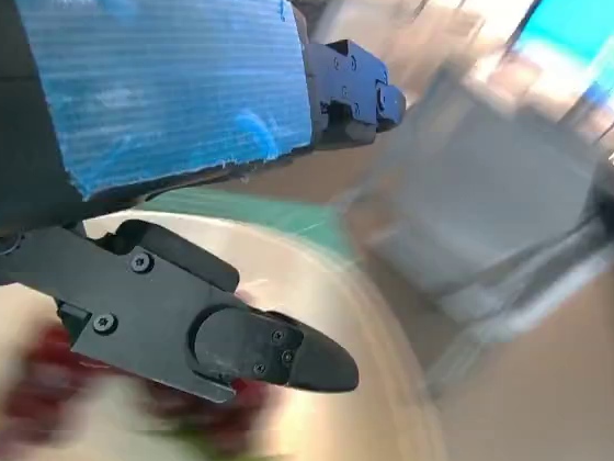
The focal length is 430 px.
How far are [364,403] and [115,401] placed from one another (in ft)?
0.496

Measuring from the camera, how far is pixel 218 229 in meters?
0.301

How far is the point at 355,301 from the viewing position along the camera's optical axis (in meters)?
0.303

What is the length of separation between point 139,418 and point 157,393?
0.053ft

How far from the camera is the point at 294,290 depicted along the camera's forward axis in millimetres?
316

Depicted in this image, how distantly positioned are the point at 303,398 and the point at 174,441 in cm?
8.7

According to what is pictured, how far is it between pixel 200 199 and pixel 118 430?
0.227 m

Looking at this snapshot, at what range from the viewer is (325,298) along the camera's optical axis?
311mm

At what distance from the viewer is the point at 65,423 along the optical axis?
0.220 meters

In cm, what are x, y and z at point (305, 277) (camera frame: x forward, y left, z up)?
(31.5, 0.1, -3.4)

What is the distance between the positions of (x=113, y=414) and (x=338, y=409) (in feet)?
0.450

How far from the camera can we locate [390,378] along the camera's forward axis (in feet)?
0.914

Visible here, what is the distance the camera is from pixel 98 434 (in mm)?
223

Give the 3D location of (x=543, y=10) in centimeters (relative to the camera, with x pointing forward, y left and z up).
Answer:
(103.5, -57.6, 53.6)

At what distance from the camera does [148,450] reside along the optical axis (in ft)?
0.742

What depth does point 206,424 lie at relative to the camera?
24.5cm

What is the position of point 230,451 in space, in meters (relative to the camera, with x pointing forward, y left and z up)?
(0.240, 0.043, -0.125)
